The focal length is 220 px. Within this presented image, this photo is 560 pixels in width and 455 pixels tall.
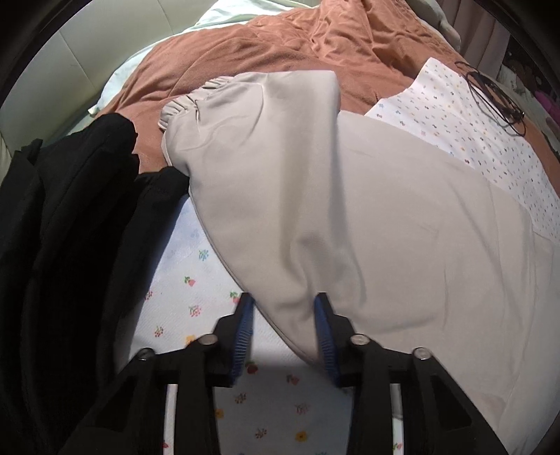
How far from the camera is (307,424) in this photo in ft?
0.287

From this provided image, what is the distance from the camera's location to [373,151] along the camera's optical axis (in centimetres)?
17.5

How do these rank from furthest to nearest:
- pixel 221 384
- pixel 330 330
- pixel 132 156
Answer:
pixel 132 156 → pixel 330 330 → pixel 221 384

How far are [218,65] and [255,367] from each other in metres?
0.338

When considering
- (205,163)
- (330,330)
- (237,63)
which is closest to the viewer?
(330,330)

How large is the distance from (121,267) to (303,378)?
123 millimetres

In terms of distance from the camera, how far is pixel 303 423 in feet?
0.288

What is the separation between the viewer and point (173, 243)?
13.3 centimetres

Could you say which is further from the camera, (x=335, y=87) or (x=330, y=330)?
(x=335, y=87)

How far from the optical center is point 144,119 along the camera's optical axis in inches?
8.30

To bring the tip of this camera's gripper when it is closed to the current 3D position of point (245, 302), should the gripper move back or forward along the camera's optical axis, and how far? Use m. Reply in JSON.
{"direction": "back", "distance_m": 0.023}

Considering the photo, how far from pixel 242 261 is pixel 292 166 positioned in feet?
0.227

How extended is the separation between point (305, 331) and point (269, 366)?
0.093ft

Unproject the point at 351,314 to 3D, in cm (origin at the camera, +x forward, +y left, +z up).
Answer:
(11.7, -4.2, -4.2)

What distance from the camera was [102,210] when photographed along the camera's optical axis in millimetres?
96

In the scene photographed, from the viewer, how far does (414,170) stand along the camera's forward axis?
168 mm

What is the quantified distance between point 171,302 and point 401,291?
0.147 m

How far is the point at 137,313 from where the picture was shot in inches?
4.34

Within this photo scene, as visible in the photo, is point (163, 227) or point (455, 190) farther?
point (455, 190)

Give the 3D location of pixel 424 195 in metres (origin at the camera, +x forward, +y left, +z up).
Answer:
(0.157, -0.127, 0.042)

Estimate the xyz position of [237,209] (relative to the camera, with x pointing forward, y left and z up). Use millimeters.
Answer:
(137, 28, 22)

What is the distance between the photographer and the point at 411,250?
0.444ft

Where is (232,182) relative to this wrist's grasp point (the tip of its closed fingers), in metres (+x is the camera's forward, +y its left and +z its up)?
(0.012, 0.033, 0.076)

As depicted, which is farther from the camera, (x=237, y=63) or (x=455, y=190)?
(x=237, y=63)

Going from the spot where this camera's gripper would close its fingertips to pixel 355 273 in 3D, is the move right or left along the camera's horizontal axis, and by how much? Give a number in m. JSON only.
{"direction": "right", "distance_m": 0.047}

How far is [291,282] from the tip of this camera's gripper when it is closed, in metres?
0.019

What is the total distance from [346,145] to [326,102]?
0.045 metres
